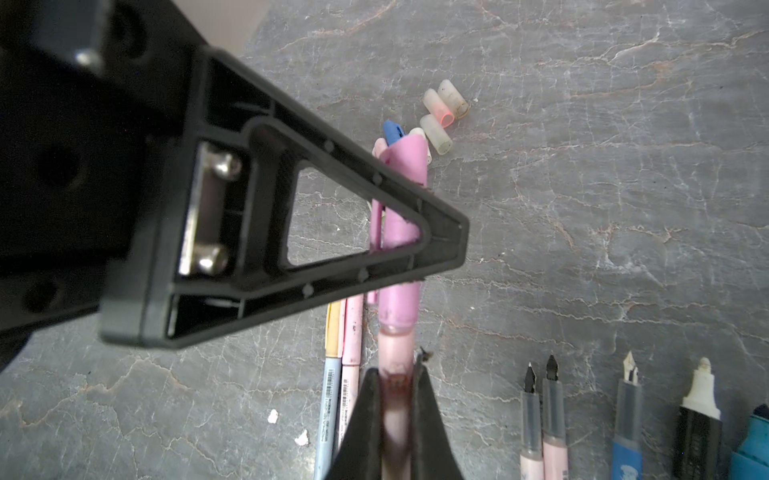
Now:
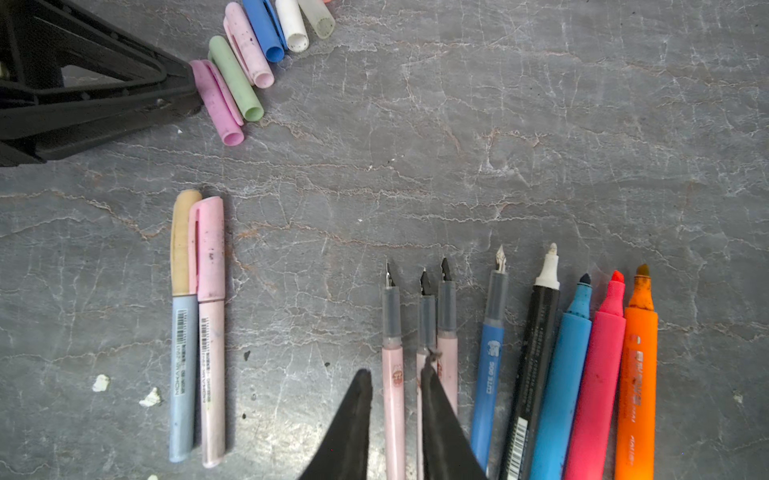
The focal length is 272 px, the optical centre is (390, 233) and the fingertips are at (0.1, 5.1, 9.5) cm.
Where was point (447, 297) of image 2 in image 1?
[553, 397]
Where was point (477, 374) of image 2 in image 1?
out of view
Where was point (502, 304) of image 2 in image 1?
[637, 422]
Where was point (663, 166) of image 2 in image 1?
out of view
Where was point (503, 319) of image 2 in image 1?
[640, 441]
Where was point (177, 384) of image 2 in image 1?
[323, 432]
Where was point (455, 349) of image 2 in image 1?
[564, 460]
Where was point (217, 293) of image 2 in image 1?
[356, 359]
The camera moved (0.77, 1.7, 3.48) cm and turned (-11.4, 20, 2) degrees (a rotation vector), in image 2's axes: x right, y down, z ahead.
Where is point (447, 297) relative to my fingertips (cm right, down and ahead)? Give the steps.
Same point in image 1: (553, 397)
Lens distortion: small, but non-square pixels can throw off triangulation
Depth ≈ 16.2 cm
Right of the camera ≈ 3.4 cm
Down from the camera ≈ 3.5 cm
Offset = (right, down, depth) − fingertips = (3.4, 3.5, 16.2) − (0.1, 5.1, 9.5) = (3.3, -1.6, 6.7) cm
Is that point where the fingertips would close? no
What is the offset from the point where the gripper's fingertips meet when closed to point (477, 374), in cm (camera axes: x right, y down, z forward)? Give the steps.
Same point in image 1: out of view, so can't triangulate
Depth ≈ 16.3 cm
Right of the camera ≈ 5.2 cm
Down from the camera ≈ 7.9 cm
Offset = (right, down, depth) − fingertips = (5.2, 7.9, 16.3) − (0.1, 5.1, 9.5) = (5.1, 2.8, 6.8) cm
Is that point where the fingertips would close? no
